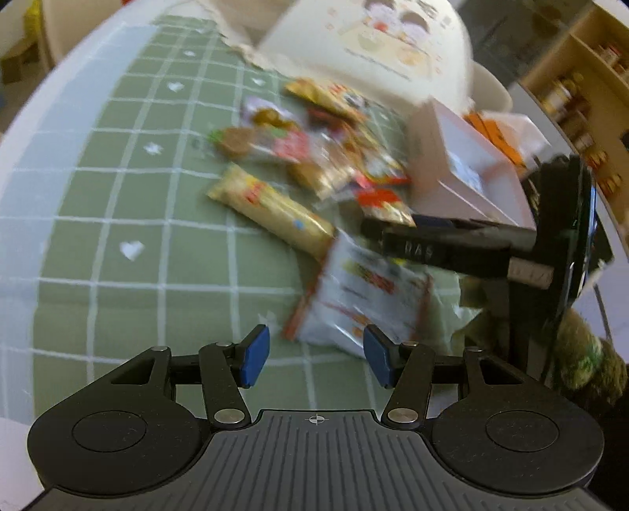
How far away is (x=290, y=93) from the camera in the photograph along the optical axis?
1.071 feet

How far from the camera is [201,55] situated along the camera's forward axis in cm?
30.0

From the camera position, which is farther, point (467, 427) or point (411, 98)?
point (411, 98)

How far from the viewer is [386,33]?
0.35 meters

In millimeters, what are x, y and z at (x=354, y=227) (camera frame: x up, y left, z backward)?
(30, -36, -266)

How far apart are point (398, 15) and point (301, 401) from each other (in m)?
0.52

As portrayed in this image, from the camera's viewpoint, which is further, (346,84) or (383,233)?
(346,84)

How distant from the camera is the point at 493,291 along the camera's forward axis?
175 millimetres

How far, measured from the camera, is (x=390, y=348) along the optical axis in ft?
0.35

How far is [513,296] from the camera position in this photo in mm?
154

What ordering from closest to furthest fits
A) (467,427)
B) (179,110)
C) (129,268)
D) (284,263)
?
(467,427), (129,268), (284,263), (179,110)

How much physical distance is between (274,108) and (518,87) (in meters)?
1.50

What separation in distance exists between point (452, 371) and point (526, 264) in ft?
0.31

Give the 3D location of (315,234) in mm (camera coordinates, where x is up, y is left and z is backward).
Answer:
(18, 0, -219)

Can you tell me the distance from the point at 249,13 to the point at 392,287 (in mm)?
568

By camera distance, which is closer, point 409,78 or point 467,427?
point 467,427

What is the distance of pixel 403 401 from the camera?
65 millimetres

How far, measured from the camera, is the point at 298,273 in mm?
219

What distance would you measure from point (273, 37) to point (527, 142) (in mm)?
475

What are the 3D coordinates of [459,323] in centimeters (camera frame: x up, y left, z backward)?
(-6.6, -14.8, -27.2)

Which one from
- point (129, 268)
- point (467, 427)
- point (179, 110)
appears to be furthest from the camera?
point (179, 110)

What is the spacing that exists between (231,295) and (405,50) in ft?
1.46

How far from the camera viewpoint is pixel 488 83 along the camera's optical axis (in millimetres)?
879
